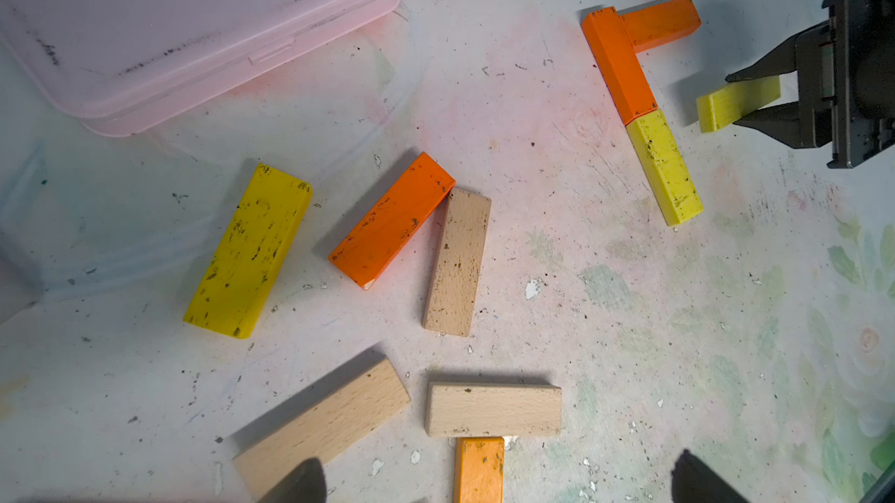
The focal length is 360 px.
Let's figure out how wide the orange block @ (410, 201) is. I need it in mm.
roughly 28 mm

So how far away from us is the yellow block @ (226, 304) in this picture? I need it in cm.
It's roughly 19 cm from the lens.

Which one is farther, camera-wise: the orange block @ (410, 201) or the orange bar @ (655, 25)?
It's the orange bar.

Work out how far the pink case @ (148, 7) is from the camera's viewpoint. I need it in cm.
I'd estimate 19 cm.

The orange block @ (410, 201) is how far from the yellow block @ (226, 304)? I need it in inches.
Just about 4 in.

